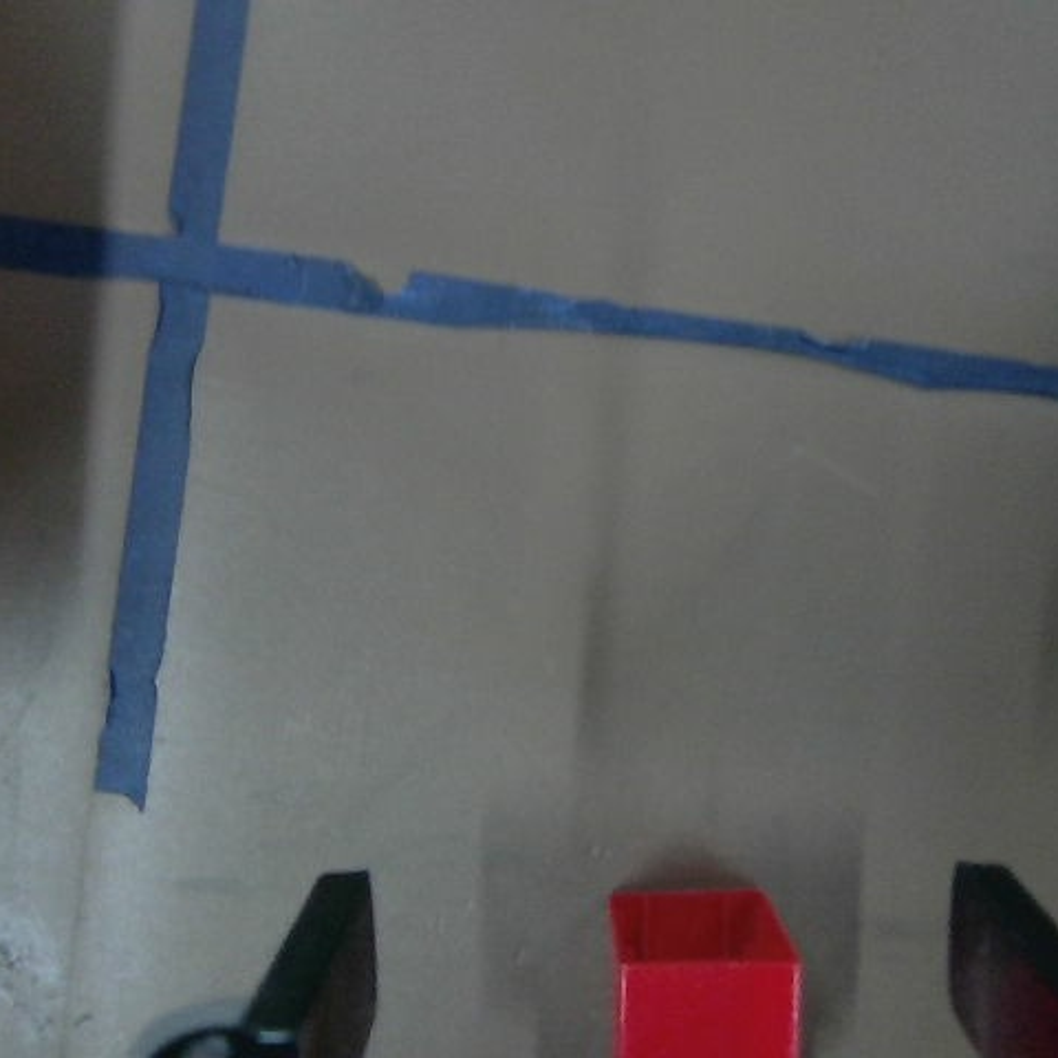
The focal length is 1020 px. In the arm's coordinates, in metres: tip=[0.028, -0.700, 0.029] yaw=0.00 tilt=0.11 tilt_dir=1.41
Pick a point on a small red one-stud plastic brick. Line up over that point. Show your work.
Small red one-stud plastic brick: pixel (706, 959)
Where the gripper would land: (640, 827)
Gap right in the image ≈ 0.009 m
Gap up in the image ≈ -0.015 m
Image right, in the arm's axes = (cos(yaw), sin(yaw)) = (cos(0.00), sin(0.00)) = (1.000, 0.000)
Image up, in the arm's axes = (-sin(yaw), cos(yaw)) = (0.000, 1.000)
Move = gap right · image right + gap up · image up = 0.009 · (1.000, 0.000) + (-0.015) · (0.000, 1.000) = (0.009, -0.015) m
New position = tip + move = (0.028, -0.700) + (0.009, -0.015) = (0.037, -0.715) m
Length of the move = √(0.009² + (-0.015)²) = 0.017 m
Already lined up (within 0.02 m)? 0.017 < 0.02, so yes
